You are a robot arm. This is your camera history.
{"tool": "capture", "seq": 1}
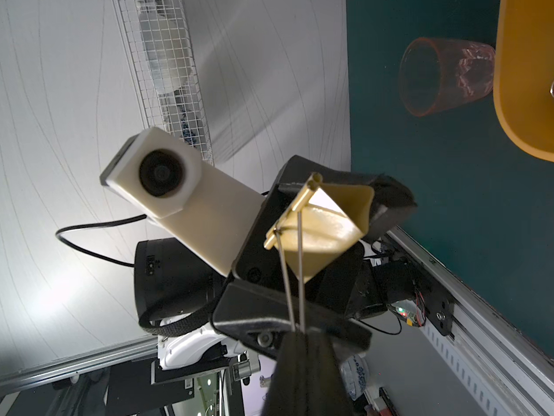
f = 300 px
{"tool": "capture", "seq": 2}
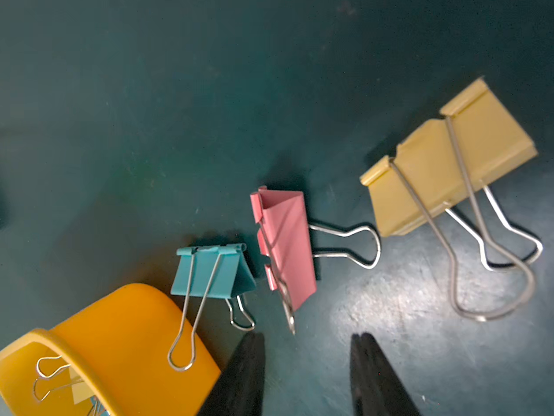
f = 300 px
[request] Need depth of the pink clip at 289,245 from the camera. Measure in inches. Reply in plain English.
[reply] Along the camera's viewing axis, the pink clip at 289,245 is 5.4 in out.
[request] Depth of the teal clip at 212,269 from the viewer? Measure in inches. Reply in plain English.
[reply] Looking through the camera, the teal clip at 212,269 is about 6.9 in away.
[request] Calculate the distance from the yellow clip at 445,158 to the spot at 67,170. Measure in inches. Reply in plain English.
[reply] Taking depth into account, the yellow clip at 445,158 and the spot at 67,170 are 10.4 in apart.
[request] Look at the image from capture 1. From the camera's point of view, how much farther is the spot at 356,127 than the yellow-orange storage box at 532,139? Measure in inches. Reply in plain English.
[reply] The distance from the camera to the spot at 356,127 exceeds that to the yellow-orange storage box at 532,139 by 16.0 in.
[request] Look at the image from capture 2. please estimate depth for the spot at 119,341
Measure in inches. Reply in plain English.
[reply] From where the picture was taken, the spot at 119,341 is about 7.5 in away.
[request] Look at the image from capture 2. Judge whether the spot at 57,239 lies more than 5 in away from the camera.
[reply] yes
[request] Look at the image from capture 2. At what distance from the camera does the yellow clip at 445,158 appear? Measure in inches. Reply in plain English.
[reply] The photo places the yellow clip at 445,158 at a depth of 3.5 in.
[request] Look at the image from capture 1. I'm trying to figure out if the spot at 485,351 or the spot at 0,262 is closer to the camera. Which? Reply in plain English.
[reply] Comparing the spot at 485,351 and the spot at 0,262, the smaller distance from the camera belongs to the spot at 485,351.
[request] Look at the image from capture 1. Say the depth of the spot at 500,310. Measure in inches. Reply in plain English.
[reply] From the lens, the spot at 500,310 is about 12.9 in away.
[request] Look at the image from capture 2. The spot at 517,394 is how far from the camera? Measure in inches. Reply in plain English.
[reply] The depth of the spot at 517,394 is 4.8 in.
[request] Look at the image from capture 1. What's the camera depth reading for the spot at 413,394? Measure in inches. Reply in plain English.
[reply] The spot at 413,394 appears at a camera distance of 22.5 in.
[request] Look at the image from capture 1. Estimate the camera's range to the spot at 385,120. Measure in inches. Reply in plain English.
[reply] Along the camera's viewing axis, the spot at 385,120 is 19.5 in out.
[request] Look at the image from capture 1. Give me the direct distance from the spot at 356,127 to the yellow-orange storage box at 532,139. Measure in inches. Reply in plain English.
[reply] Measured point to point, the spot at 356,127 and the yellow-orange storage box at 532,139 are 16.7 in apart.
